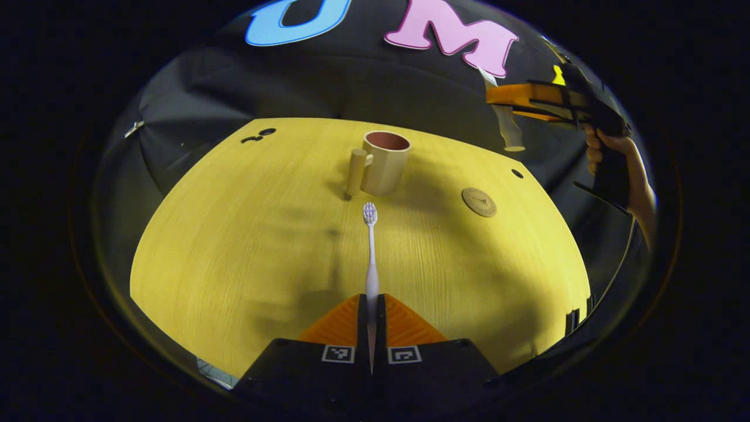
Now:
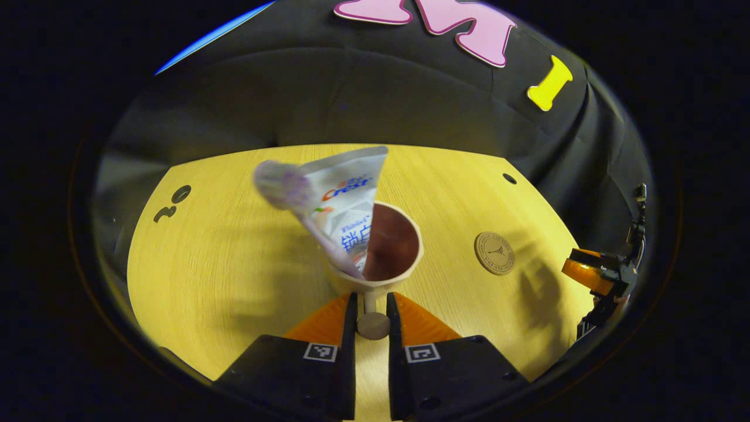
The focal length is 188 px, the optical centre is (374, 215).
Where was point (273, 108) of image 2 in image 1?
[345, 93]
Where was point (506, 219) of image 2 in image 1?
[497, 189]
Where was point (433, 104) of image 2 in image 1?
[451, 105]
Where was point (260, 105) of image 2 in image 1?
[337, 90]
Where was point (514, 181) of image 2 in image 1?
[521, 176]
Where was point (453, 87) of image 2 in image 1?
[466, 94]
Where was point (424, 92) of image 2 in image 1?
[444, 96]
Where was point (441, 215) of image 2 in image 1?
[441, 170]
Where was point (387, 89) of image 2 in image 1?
[419, 92]
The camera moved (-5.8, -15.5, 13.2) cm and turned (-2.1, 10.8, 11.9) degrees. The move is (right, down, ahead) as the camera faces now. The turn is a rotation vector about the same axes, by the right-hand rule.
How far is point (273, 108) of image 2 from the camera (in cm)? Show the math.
In image 1: (345, 93)
Lens distortion: too large to triangulate
Depth ≈ 24.1 cm
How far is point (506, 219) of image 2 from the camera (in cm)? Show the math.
In image 1: (497, 189)
Lens distortion: too large to triangulate
Depth ≈ 31.6 cm
